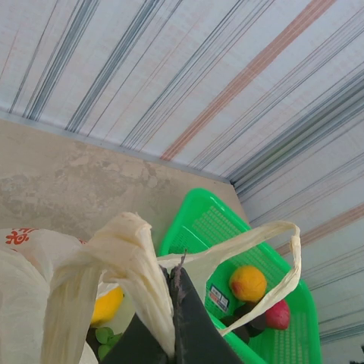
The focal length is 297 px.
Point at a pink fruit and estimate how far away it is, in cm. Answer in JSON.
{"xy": [276, 315], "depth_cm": 59.1}
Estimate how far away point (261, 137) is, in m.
0.83
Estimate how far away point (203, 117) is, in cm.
71.2
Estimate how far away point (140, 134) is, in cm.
70.5
